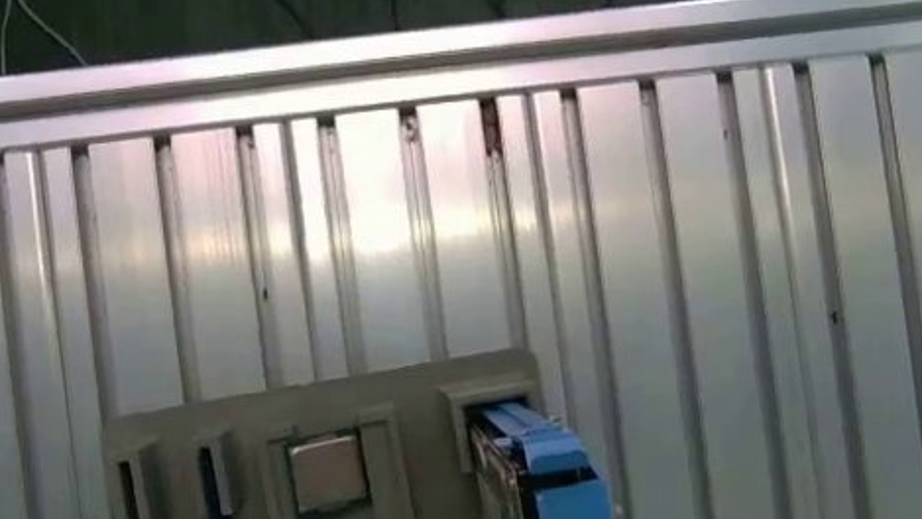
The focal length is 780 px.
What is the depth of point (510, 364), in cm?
37.2
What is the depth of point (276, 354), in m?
0.38
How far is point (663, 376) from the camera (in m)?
0.38
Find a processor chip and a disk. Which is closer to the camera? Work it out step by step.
Processor chip: at (323, 472), depth ≈ 35.7 cm
Disk: at (541, 486), depth ≈ 21.9 cm
Compare the depths: 21.9 < 35.7
Answer: disk
